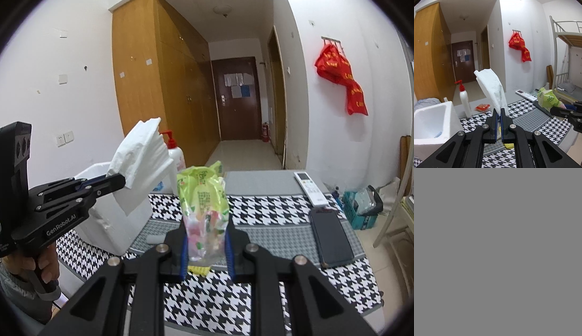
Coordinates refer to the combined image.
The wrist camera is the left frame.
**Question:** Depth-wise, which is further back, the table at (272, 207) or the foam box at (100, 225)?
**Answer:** The table.

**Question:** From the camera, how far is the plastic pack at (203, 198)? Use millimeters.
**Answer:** 113 mm.

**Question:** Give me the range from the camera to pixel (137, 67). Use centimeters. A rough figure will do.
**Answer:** 132 cm.

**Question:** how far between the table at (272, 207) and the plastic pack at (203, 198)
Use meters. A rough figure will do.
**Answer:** 0.33 m.

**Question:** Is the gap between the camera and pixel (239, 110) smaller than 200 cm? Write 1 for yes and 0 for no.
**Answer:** 0

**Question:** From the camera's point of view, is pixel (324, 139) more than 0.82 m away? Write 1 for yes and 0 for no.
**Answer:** 1

